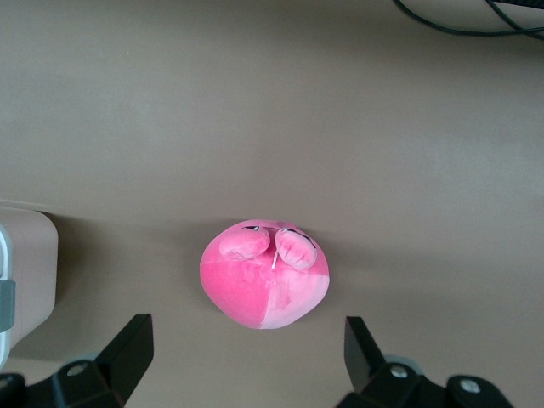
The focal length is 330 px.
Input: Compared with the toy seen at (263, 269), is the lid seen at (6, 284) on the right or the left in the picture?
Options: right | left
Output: left
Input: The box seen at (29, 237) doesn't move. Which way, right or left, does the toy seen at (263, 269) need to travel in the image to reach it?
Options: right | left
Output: left
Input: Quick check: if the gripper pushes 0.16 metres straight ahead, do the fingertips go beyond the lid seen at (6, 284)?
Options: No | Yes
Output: No
